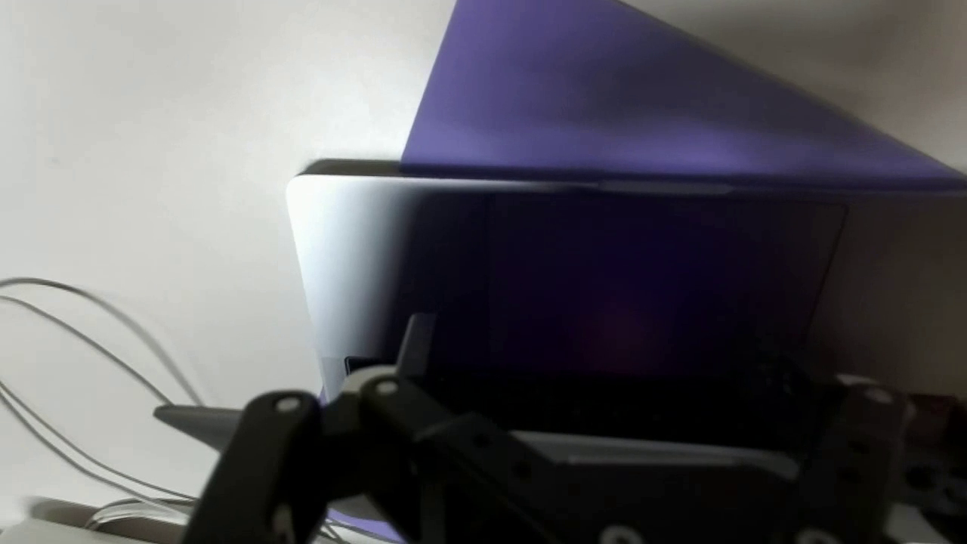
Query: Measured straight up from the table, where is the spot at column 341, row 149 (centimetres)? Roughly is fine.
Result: Its height is 0 centimeters.
